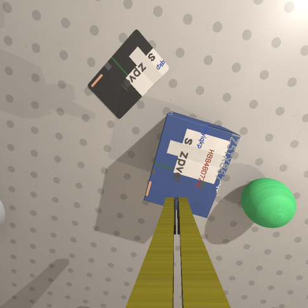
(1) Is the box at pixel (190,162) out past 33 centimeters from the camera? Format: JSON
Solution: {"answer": false}
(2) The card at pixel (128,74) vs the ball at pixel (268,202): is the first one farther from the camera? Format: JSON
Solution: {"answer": true}
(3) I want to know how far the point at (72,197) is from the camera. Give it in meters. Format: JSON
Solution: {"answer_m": 0.263}
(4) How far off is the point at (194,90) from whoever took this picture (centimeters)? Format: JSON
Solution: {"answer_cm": 19.5}
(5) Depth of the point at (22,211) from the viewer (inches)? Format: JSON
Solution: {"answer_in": 11.2}
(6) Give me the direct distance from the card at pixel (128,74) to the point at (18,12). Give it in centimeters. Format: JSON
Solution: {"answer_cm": 13.5}
